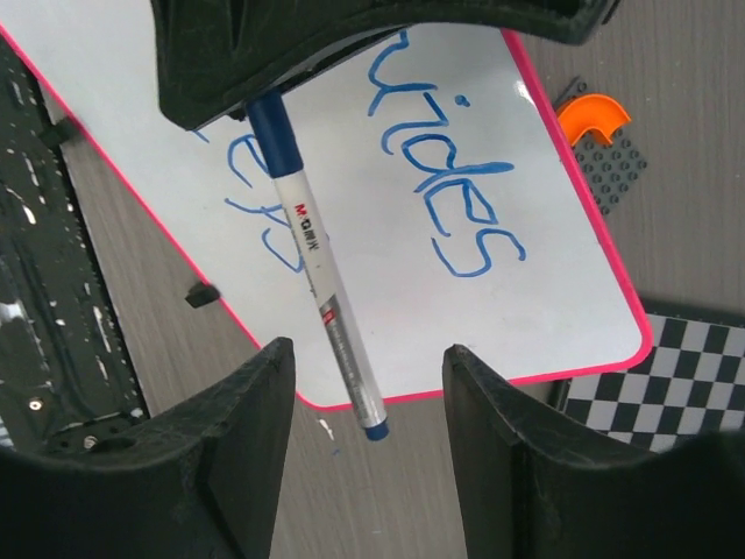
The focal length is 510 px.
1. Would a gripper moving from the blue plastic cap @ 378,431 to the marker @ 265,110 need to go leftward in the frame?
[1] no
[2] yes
[2]
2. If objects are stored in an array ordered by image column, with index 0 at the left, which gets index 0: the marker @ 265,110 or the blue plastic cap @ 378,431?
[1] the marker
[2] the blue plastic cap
[1]
